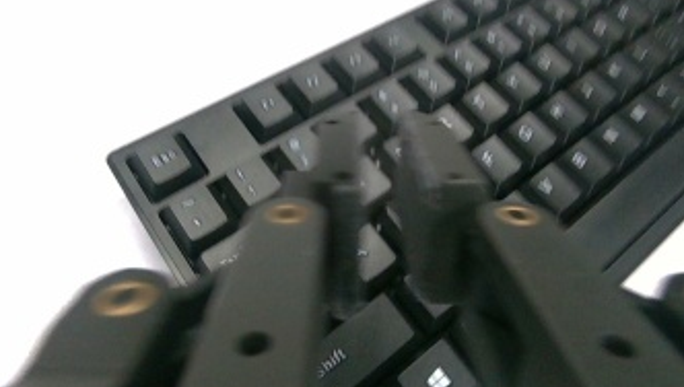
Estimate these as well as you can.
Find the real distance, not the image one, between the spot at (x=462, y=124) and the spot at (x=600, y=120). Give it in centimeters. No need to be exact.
It comes to 6 centimeters.
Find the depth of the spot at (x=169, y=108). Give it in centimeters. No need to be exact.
About 17 centimeters from the camera.
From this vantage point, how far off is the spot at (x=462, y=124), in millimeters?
Somewhere near 154 millimeters.
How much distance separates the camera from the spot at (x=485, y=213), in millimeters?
It's 79 millimeters away.
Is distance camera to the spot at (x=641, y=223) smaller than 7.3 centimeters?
no
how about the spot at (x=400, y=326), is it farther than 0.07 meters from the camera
yes
